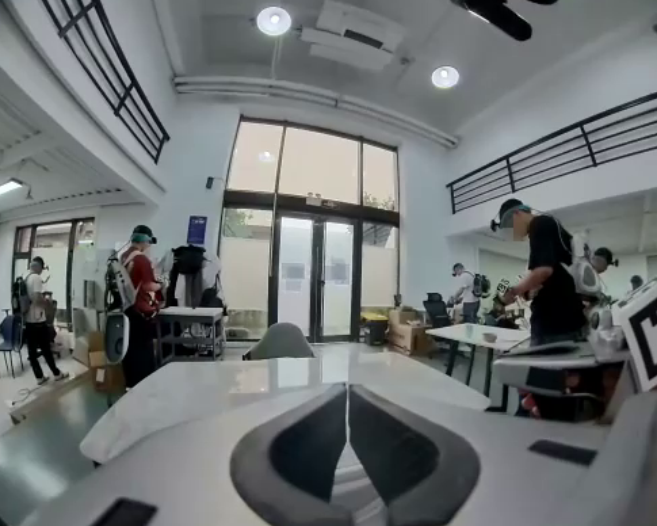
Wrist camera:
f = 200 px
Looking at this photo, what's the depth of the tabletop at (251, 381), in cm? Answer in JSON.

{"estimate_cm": 69.6}

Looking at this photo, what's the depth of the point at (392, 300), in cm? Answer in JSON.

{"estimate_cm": 423.9}

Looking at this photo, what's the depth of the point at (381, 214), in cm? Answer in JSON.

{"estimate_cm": 433.5}

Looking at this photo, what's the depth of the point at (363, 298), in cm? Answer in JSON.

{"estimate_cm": 407.2}

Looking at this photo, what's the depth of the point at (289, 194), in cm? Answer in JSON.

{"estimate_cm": 386.0}

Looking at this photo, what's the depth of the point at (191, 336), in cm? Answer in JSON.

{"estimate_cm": 236.4}

